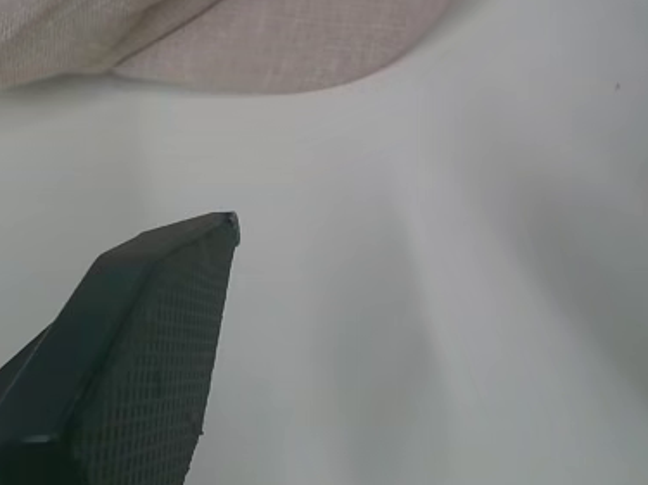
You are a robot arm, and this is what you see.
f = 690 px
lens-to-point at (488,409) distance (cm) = 17.3
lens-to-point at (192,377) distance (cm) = 8.7
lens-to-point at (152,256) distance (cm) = 8.0
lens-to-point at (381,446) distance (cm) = 17.4
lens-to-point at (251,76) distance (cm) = 21.8
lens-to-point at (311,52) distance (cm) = 21.7
